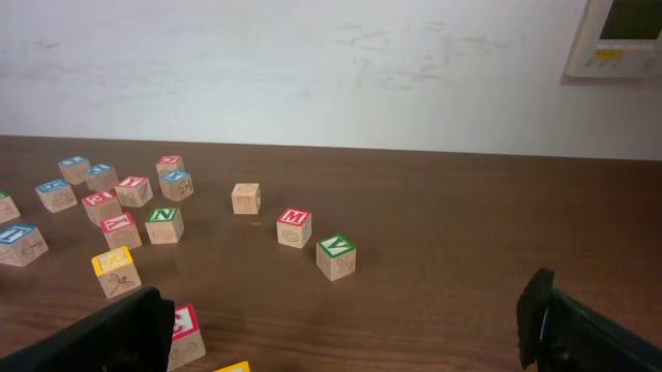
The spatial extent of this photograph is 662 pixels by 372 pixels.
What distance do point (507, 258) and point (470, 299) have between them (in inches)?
3.33

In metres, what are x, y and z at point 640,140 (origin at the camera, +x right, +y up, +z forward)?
(0.540, 0.078, 0.574)

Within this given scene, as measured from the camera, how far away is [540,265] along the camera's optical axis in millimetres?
356

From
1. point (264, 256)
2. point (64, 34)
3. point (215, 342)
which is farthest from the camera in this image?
point (64, 34)

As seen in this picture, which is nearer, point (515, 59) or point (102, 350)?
point (102, 350)

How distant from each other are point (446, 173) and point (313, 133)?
24.2 cm

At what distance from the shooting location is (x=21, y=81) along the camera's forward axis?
2.015ft

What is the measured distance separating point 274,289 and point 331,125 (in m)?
0.357

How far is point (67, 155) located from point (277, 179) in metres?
0.392

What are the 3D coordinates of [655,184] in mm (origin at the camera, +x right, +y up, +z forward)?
(505, 1, 514)

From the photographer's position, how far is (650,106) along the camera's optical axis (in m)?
0.548

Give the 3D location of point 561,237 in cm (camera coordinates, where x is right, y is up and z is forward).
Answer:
(28.0, -6.3, 39.9)

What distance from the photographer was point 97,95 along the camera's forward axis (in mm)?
615

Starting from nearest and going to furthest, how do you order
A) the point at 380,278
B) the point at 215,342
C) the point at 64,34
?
the point at 215,342 < the point at 380,278 < the point at 64,34

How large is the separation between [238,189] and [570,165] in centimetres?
55.0

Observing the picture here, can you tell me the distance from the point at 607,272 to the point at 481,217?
0.446 ft

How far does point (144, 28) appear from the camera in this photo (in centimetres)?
55.3

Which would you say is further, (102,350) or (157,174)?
(157,174)

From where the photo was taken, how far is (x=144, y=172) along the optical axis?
0.533m

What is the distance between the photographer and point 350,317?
29.6cm

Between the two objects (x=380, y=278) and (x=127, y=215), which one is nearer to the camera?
(x=380, y=278)

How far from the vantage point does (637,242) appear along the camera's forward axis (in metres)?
0.390

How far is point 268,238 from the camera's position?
1.285ft
